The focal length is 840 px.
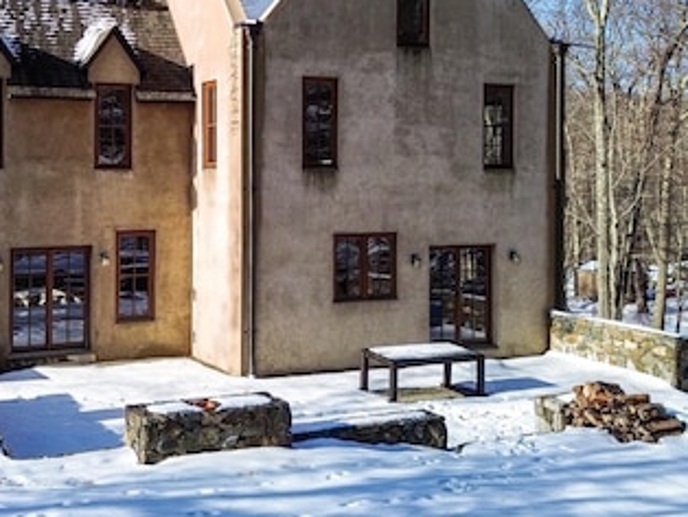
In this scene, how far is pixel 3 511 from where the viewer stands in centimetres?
630

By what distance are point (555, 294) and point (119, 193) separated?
29.0 feet

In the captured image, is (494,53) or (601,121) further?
(601,121)

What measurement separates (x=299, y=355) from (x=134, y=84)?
19.6ft

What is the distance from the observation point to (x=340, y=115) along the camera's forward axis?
1495 centimetres

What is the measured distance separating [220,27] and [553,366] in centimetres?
876

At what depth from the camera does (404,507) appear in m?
7.07

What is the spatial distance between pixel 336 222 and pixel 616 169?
21371 millimetres

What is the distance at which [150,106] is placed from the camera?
620 inches

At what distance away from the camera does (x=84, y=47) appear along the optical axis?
15316mm

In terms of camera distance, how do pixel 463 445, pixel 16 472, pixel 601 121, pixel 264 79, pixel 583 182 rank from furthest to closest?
pixel 583 182 → pixel 601 121 → pixel 264 79 → pixel 463 445 → pixel 16 472

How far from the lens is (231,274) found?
14519 millimetres

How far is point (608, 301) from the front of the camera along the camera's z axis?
24.8 metres

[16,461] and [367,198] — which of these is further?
[367,198]

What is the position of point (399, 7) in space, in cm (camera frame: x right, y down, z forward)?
(103, -467, 1539)

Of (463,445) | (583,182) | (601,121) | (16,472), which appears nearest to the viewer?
(16,472)

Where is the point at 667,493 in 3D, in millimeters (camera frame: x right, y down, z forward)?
(2727, 1983, 7826)

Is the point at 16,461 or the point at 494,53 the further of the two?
the point at 494,53

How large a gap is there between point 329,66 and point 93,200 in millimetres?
5083

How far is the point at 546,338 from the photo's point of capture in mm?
17381

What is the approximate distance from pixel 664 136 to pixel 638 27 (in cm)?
361

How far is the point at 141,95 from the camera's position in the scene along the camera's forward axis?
1549 cm

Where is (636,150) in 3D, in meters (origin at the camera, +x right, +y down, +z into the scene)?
(10.42, -4.00, 31.43)
